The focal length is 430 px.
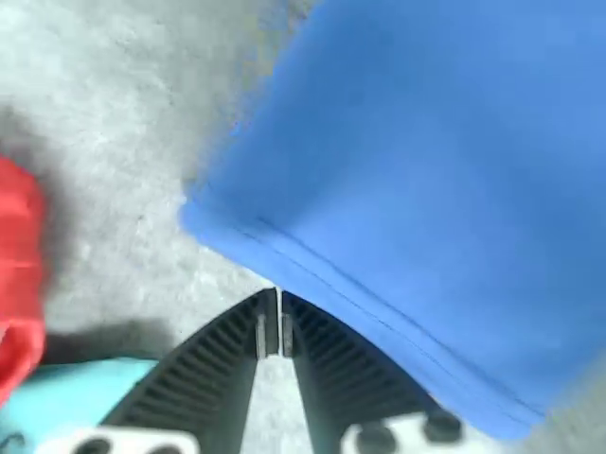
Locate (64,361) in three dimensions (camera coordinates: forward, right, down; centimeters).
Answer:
(18.4, -10.2, 5.7)

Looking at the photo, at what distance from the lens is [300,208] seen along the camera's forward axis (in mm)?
154

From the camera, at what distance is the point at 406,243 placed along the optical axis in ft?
0.49

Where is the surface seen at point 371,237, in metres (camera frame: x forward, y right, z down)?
(0.151, 0.025, 0.003)

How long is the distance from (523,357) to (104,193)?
0.16m

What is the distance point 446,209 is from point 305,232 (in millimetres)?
50

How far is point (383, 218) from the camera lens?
15.2cm

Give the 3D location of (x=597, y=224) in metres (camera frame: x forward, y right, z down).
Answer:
(0.149, 0.103, -0.001)

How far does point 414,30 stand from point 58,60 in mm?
117

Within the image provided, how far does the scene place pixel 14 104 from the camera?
15.0 centimetres

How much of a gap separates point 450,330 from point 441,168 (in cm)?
5.7

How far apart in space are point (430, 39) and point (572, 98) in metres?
0.05

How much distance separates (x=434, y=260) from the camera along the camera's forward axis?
0.487 ft

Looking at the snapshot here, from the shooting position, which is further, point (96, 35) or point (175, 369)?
point (96, 35)

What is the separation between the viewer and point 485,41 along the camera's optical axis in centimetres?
13.2

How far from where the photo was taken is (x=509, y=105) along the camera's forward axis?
138mm

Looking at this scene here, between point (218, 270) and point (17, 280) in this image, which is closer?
point (17, 280)

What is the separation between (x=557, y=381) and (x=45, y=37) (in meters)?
0.23

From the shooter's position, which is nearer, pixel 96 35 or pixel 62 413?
pixel 96 35

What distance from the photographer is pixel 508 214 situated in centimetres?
14.4

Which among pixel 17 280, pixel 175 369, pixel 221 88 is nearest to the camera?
pixel 175 369

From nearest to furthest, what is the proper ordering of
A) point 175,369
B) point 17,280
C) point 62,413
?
point 175,369 < point 17,280 < point 62,413

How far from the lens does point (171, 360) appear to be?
0.10 m
